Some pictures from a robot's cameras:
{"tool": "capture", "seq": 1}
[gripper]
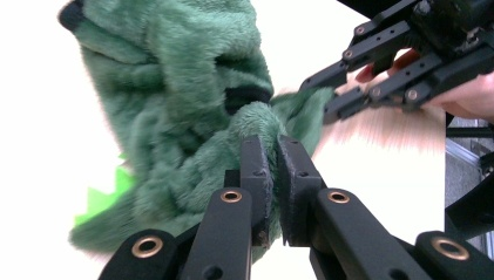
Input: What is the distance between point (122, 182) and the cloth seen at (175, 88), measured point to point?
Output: The direct distance between point (122, 182) and the cloth seen at (175, 88) works out to 2.8 inches.
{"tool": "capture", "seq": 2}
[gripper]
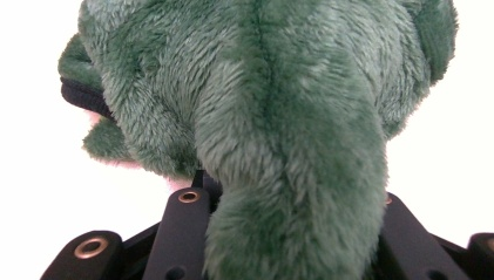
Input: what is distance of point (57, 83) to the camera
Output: Looking through the camera, point (57, 83) is about 5.3 inches away.
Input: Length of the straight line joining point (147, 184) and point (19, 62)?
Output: The distance separating point (147, 184) and point (19, 62) is roughly 4.2 inches.
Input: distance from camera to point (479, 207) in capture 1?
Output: Looking through the camera, point (479, 207) in capture 1 is about 14.4 inches away.
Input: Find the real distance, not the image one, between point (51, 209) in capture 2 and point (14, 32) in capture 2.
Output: The direct distance between point (51, 209) in capture 2 and point (14, 32) in capture 2 works out to 4.2 inches.
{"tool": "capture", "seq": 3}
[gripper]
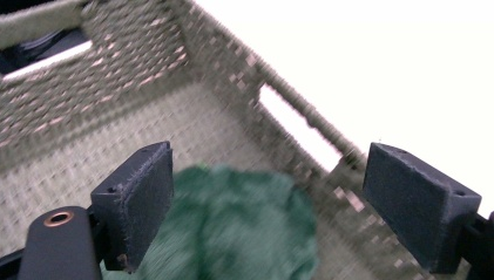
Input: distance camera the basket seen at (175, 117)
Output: The basket seen at (175, 117) lies at roughly 11.2 inches from the camera.
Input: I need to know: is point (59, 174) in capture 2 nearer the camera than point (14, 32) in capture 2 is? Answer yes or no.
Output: yes
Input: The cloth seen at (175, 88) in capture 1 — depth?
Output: The estimated depth of the cloth seen at (175, 88) in capture 1 from the camera is 5.9 inches.
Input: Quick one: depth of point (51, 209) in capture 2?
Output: Point (51, 209) in capture 2 is at a depth of 4.5 inches.
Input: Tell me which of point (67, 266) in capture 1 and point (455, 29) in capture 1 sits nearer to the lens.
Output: In the depth comparison of point (67, 266) in capture 1 and point (455, 29) in capture 1, the closer one is point (67, 266) in capture 1.
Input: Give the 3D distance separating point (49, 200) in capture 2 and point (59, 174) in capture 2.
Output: Measured in 3D, the distance from point (49, 200) in capture 2 to point (59, 174) in capture 2 is 0.5 inches.
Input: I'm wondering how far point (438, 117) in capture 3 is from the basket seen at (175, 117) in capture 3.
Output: A straight line from the basket seen at (175, 117) in capture 3 to point (438, 117) in capture 3 would be 11.9 inches long.
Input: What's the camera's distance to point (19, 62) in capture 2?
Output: The depth at point (19, 62) in capture 2 is 5.4 inches.
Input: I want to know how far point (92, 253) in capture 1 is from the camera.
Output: Looking through the camera, point (92, 253) in capture 1 is about 5.2 inches away.
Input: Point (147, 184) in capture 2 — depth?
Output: The distance between the camera and point (147, 184) in capture 2 comes out to 4.3 inches.
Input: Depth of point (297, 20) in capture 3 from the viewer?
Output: The distance from the camera to point (297, 20) in capture 3 is 15.3 inches.
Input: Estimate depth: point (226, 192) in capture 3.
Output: The range from the camera to point (226, 192) in capture 3 is 8.6 inches.
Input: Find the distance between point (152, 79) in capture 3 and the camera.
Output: The depth at point (152, 79) in capture 3 is 12.1 inches.
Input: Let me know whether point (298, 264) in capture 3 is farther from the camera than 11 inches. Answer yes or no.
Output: no
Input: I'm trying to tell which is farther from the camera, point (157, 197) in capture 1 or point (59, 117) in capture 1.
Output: Of point (157, 197) in capture 1 and point (59, 117) in capture 1, the camera is farther from point (59, 117) in capture 1.
